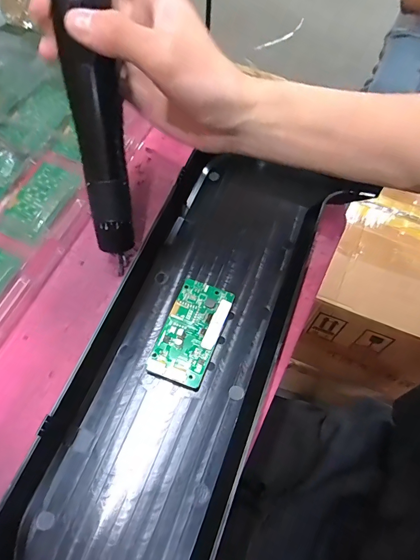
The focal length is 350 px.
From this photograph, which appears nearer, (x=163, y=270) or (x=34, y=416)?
(x=34, y=416)

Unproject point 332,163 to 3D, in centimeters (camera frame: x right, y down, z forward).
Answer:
(9.5, -8.6, 29.7)

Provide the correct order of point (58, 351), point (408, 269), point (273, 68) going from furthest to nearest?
1. point (273, 68)
2. point (408, 269)
3. point (58, 351)

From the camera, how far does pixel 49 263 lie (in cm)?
33.9

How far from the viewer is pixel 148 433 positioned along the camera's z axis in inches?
10.34

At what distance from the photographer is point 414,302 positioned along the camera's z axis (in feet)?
2.097

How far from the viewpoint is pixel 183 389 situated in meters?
0.282

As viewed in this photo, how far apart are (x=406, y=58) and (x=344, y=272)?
2.434 feet

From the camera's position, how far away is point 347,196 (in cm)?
38.4

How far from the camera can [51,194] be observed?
0.376 metres

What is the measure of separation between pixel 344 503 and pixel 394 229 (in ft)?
1.753

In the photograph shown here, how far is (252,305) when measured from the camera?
324 mm

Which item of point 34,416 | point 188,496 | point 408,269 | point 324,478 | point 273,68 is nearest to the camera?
point 188,496

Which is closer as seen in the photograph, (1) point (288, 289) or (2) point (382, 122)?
(2) point (382, 122)

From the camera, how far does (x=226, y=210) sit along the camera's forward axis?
37.9 cm

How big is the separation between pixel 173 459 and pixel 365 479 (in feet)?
0.827

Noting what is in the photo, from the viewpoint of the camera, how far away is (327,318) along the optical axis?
65.0cm

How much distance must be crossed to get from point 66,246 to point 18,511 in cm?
23.5

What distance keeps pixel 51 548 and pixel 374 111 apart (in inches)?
15.19

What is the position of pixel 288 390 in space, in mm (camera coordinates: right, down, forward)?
(243, 355, 1062)

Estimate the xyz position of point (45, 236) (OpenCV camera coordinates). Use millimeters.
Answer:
(-165, -39, 354)

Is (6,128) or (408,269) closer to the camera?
(6,128)

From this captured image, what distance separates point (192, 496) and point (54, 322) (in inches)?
7.53
